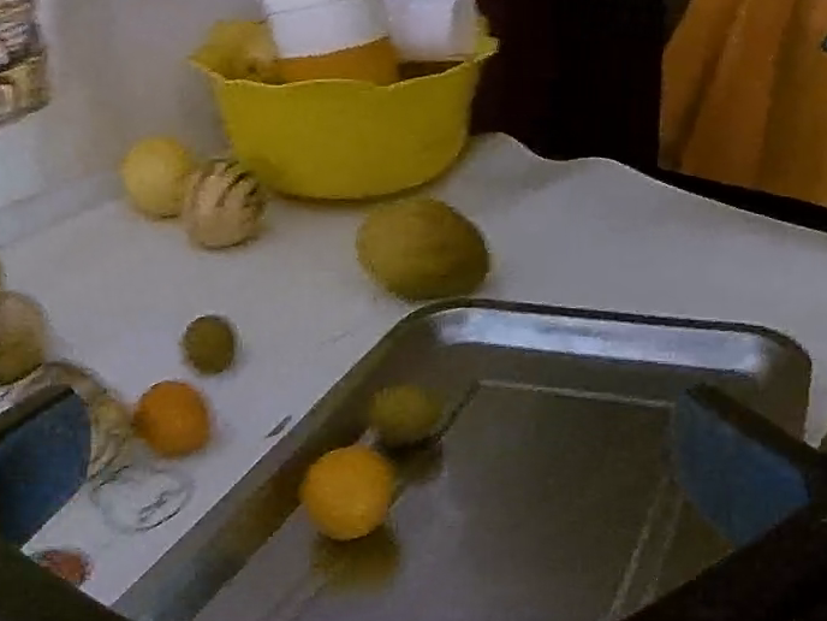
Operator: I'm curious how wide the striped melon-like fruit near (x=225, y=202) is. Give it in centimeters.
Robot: 5.2 centimeters.
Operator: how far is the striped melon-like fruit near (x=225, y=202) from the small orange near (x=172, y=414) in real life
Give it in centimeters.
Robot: 19.6 centimeters.
